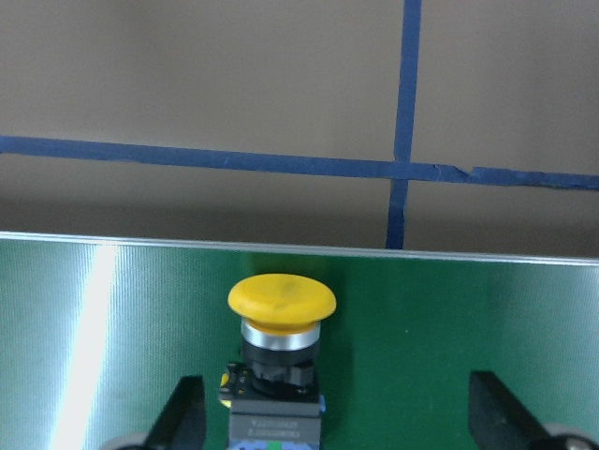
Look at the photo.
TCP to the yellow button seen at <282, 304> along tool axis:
0.2 inches
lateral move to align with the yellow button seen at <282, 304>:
Left 0.7 inches
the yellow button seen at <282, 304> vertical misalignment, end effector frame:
Up 1.1 inches
